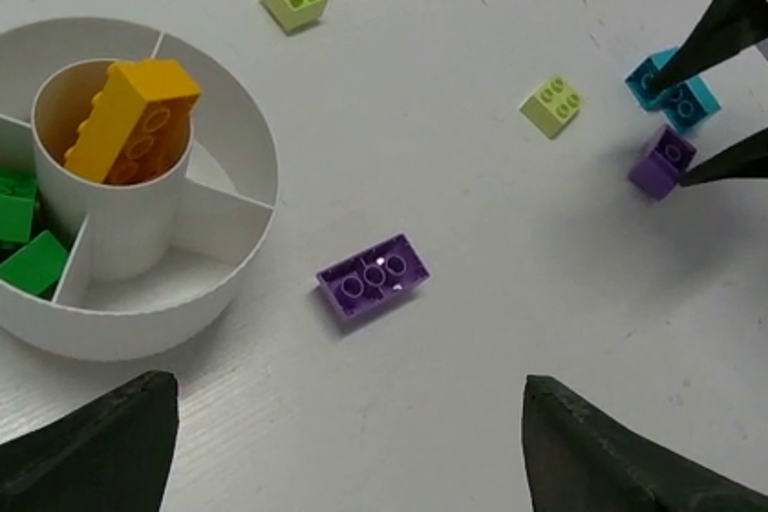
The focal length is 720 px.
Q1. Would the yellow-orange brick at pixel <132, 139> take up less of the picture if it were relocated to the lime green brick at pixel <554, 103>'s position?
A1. yes

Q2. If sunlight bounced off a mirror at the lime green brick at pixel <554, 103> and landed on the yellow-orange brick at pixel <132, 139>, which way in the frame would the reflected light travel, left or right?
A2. left

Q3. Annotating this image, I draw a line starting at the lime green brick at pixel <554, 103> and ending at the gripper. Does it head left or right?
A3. left

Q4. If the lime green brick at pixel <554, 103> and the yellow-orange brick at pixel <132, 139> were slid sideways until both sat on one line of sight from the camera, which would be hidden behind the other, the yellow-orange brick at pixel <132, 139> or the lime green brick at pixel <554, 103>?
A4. the lime green brick

